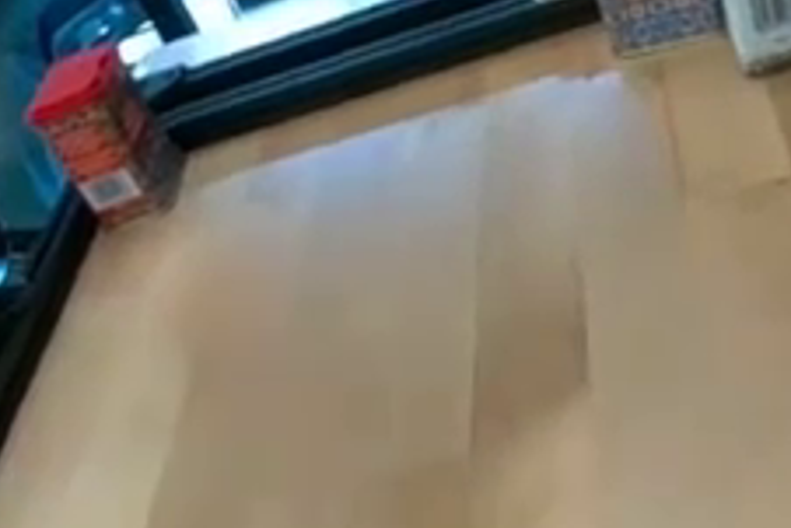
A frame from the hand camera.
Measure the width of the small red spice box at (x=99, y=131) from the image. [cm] Probably around 6 cm.
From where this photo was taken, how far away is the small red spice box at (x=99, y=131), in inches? Around 24 in.
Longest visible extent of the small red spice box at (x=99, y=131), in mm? Best guess, 93 mm.
